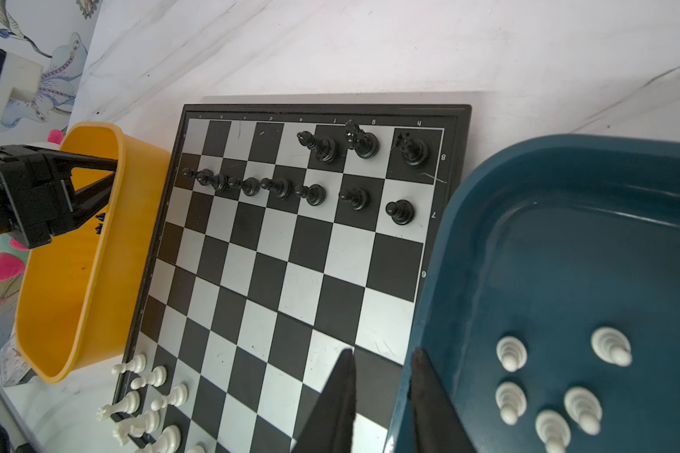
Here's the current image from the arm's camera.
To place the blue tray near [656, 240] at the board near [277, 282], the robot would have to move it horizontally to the left in the image.
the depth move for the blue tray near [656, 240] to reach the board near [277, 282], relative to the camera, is farther
